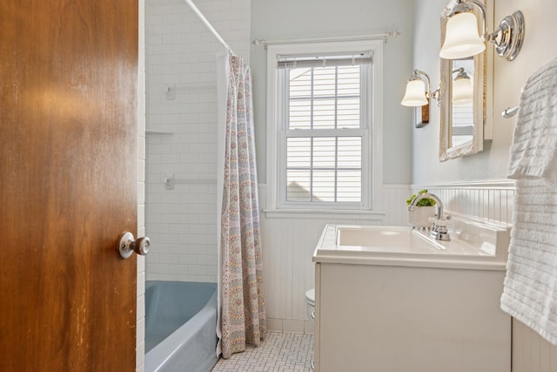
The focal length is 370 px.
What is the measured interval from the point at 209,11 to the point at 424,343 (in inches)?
108

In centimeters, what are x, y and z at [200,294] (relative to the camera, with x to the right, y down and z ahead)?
(-56, 78, 266)

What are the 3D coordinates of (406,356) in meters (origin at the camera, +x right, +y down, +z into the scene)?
(0.38, 0.50, 1.09)

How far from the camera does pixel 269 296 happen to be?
9.14 feet

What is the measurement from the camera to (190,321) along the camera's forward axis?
6.82ft

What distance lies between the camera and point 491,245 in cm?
116

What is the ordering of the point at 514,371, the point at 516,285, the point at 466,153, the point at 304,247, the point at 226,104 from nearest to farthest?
the point at 516,285 < the point at 514,371 < the point at 466,153 < the point at 226,104 < the point at 304,247

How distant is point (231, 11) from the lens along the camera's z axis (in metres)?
2.85

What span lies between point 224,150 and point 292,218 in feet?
2.62

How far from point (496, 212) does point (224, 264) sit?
5.07ft

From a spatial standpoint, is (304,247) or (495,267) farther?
(304,247)

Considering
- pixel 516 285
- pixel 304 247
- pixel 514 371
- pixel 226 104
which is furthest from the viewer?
pixel 304 247

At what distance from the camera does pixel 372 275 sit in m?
1.12

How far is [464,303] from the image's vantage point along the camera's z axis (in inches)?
41.9

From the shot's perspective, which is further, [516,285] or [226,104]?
[226,104]

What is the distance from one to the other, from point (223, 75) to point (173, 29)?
838 mm

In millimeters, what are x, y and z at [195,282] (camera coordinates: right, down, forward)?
(-616, 717, 2723)

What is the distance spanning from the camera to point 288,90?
285cm

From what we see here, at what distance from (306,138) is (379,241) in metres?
1.23

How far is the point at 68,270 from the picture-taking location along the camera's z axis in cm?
75

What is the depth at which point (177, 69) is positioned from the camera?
2.80 metres

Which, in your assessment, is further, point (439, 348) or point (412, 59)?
point (412, 59)

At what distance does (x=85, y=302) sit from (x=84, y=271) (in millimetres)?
70
